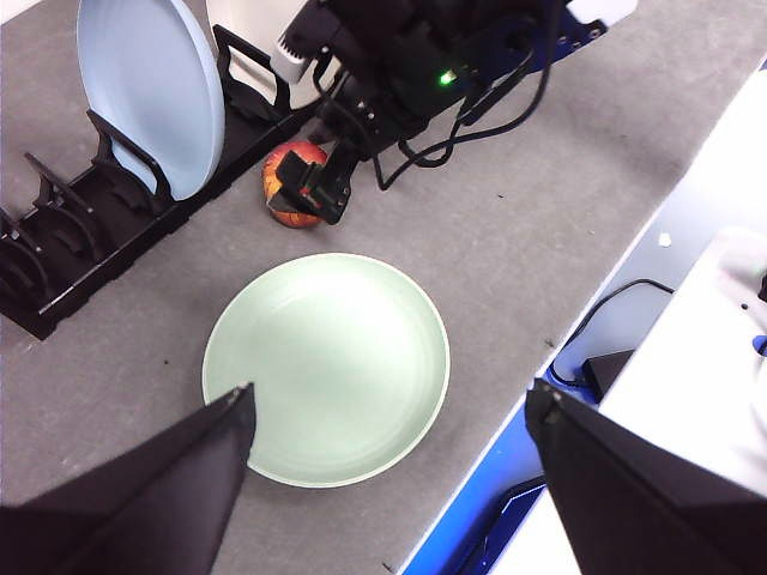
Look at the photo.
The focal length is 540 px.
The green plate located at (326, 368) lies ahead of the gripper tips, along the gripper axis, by 30 centimetres.
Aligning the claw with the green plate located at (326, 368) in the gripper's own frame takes 6 centimetres left and 16 centimetres down.
